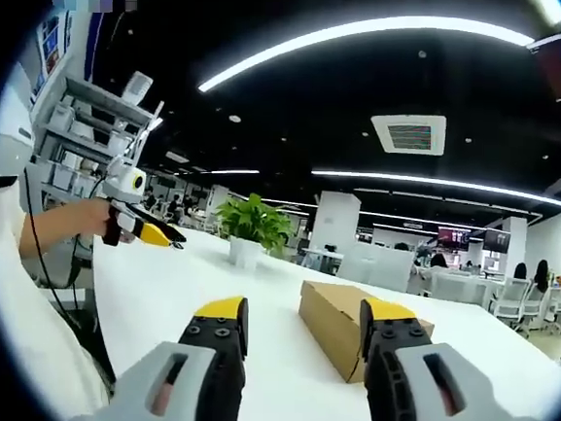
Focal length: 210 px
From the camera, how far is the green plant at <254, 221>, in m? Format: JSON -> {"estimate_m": 0.855}
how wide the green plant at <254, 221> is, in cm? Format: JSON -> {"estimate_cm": 18.3}
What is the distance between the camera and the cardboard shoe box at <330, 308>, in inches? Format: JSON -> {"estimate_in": 12.9}
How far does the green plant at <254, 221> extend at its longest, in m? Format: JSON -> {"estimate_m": 0.342}
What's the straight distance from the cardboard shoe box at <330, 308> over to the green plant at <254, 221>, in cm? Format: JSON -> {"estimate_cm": 59.1}
